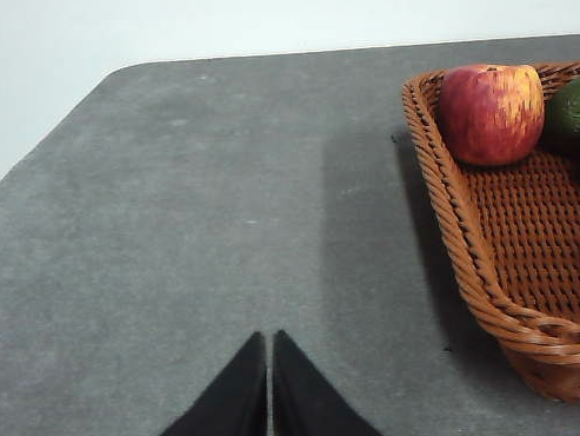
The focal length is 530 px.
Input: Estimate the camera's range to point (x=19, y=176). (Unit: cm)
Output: It's about 46.6 cm away.
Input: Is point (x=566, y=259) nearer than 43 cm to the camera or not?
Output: yes
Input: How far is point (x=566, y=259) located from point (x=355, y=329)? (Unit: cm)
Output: That's roughly 12.6 cm.
